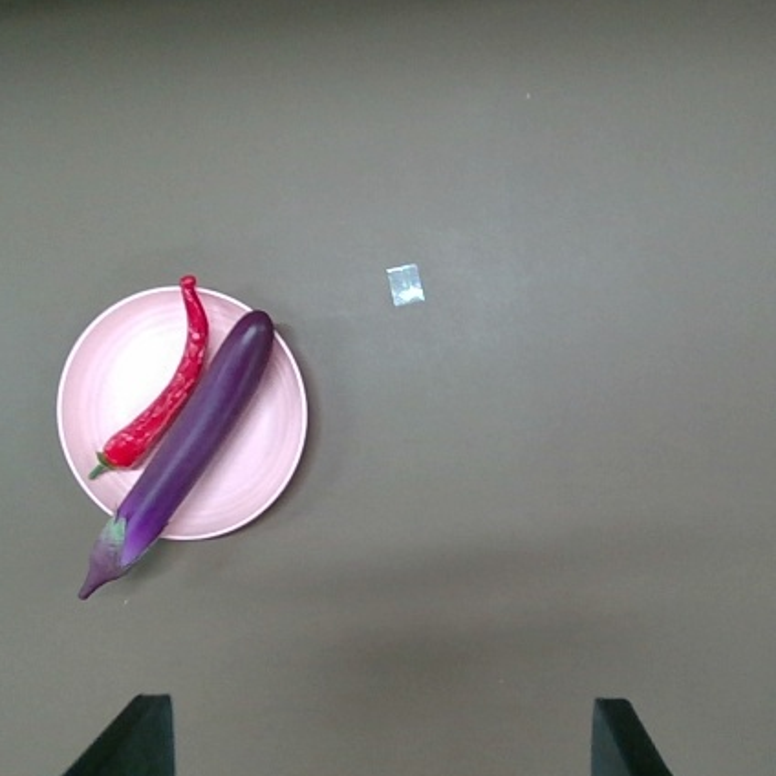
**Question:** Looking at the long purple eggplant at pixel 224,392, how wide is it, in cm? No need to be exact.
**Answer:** 4 cm

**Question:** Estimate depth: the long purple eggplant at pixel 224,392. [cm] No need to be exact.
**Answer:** 53 cm

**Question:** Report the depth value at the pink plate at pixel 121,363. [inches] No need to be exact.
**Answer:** 22 in

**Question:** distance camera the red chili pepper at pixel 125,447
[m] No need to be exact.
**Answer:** 0.55 m

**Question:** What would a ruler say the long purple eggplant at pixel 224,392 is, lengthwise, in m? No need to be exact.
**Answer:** 0.24 m

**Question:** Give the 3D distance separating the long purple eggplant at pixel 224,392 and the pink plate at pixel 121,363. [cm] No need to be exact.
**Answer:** 11 cm

